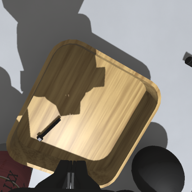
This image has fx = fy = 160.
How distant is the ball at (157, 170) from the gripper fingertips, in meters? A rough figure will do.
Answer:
Roughly 0.09m.
